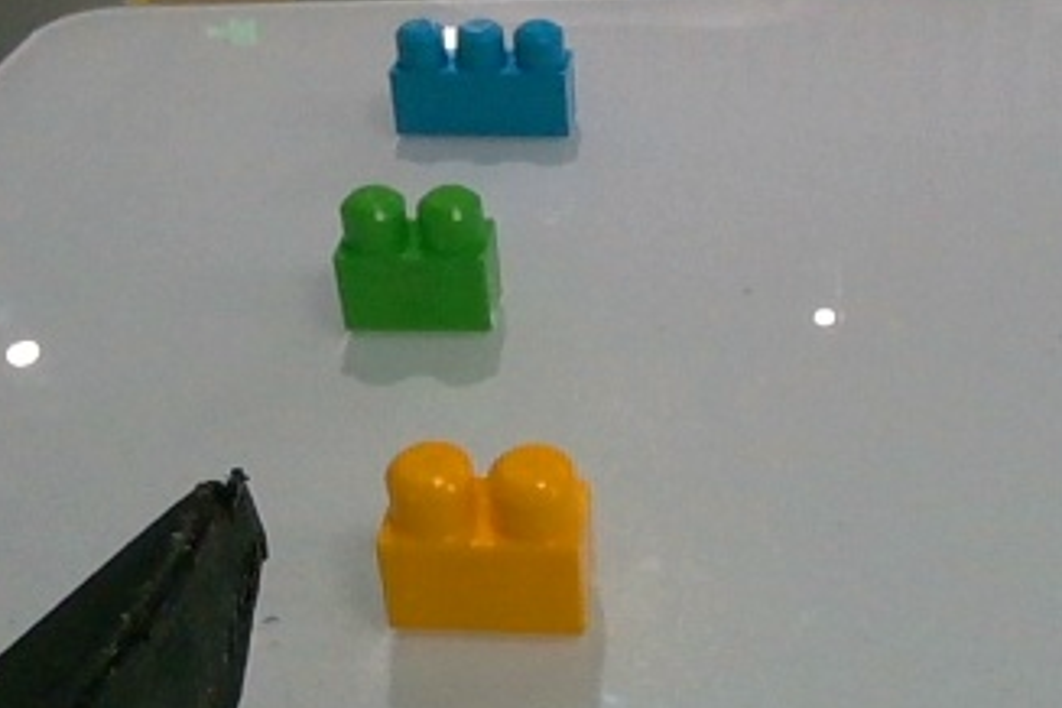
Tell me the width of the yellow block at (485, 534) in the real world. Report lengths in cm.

I'd estimate 6 cm.

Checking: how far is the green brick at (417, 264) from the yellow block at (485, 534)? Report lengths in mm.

The distance is about 163 mm.

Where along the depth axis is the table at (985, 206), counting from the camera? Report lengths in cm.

64 cm.

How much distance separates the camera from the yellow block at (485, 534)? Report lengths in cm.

Depth: 39 cm.

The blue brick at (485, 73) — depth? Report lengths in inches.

It's roughly 27 in from the lens.

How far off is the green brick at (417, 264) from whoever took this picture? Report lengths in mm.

The depth is 534 mm.

